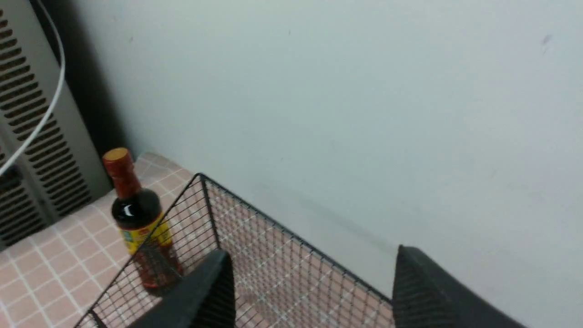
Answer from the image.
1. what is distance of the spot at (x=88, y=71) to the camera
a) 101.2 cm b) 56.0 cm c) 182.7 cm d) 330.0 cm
a)
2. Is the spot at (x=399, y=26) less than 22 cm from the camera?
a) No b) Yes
a)
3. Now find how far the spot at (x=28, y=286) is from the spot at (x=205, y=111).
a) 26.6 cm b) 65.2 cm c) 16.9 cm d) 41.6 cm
d)
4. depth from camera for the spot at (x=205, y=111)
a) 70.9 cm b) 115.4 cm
a)
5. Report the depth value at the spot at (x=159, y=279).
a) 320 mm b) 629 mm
b)
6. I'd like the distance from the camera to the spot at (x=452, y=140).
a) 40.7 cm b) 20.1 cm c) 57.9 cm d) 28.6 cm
a)
